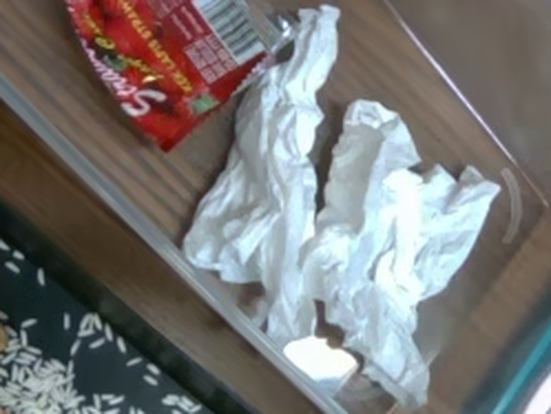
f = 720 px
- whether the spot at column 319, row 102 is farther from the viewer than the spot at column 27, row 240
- Yes.
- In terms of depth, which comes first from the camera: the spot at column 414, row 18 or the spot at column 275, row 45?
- The spot at column 275, row 45.
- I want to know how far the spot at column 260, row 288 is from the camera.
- 0.315 metres.
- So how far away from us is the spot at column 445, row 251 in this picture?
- 0.332 metres.
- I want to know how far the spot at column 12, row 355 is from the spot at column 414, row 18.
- 0.233 metres.
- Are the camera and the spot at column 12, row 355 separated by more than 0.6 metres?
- No.
